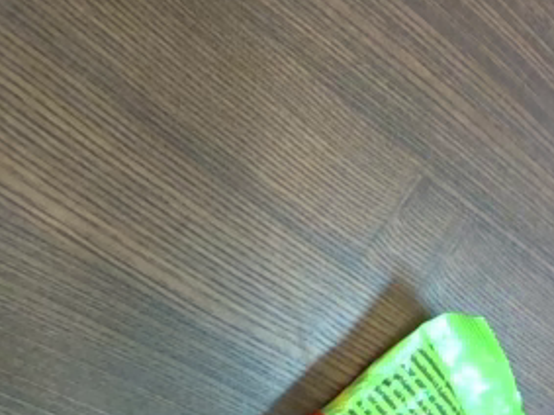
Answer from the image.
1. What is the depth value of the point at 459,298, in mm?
roughly 304 millimeters
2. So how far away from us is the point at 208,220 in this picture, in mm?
roughly 241 millimeters
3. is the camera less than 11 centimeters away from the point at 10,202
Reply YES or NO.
NO
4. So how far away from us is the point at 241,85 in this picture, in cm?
roughly 23.6 centimeters
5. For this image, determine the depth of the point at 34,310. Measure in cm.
roughly 21.6 centimeters
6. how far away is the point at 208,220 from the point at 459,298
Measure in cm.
roughly 12.9 centimeters
